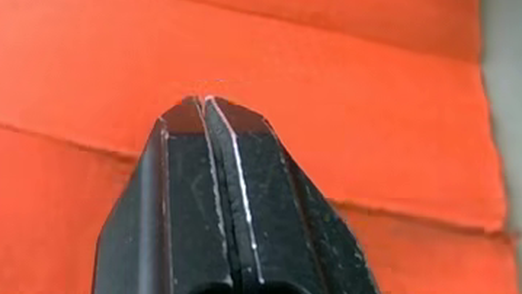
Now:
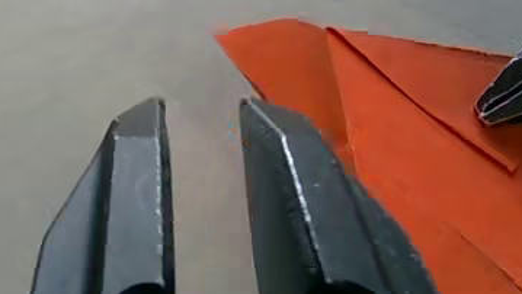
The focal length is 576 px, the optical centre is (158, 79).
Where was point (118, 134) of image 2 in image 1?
on the gripper
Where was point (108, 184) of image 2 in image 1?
on the gripper
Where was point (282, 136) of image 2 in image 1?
on the gripper
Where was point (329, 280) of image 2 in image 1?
on the gripper
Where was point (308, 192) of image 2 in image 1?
on the gripper
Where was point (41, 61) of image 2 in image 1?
out of view
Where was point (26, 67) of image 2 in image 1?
out of view
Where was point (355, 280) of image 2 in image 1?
on the gripper
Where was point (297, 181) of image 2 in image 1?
on the gripper
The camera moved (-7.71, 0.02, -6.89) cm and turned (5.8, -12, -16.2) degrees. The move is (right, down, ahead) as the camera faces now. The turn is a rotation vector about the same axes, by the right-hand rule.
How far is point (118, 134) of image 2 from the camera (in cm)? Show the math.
Same point in image 1: it moves with the camera, so can't triangulate
Depth ≈ 7.9 cm
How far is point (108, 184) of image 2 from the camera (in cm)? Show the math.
Same point in image 1: it moves with the camera, so can't triangulate
Depth ≈ 7.1 cm
